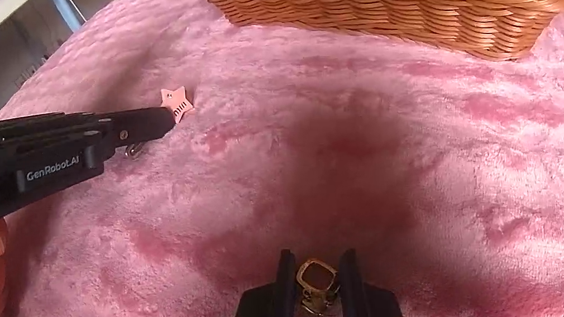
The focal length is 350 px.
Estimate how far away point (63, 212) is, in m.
0.168
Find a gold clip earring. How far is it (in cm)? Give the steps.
Position in the image: (316, 283)
Endpoints: (316, 258), (316, 315)
Span in the image = 315 − 258 = 57 px
Actual span ≈ 2.0 cm
Depth = focal length × actual span / span in the image = 350 × 2.0 / 57 = 12.3 cm
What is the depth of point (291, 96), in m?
0.190
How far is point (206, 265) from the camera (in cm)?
13.2
